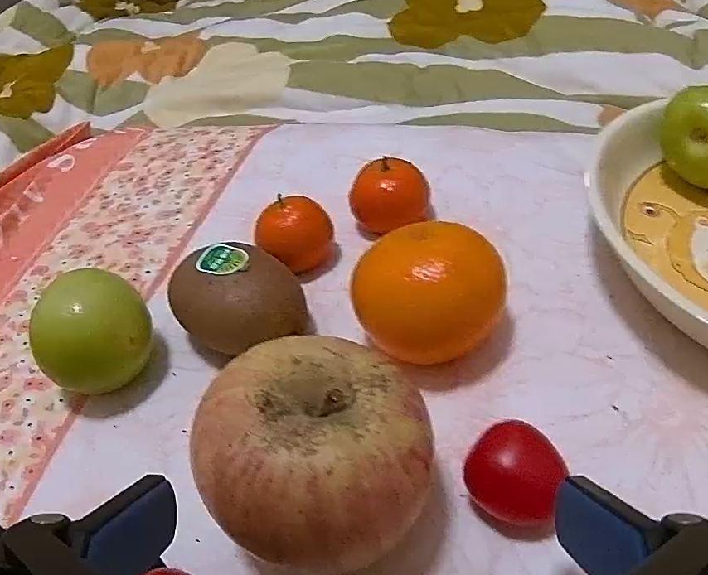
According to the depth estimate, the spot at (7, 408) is 0.265 m from the camera.
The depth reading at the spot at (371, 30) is 0.946 m.
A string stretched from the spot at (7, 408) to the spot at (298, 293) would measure 0.158 m.
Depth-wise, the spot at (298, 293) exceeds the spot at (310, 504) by 0.107 m.
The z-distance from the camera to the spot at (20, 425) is 0.256 m.
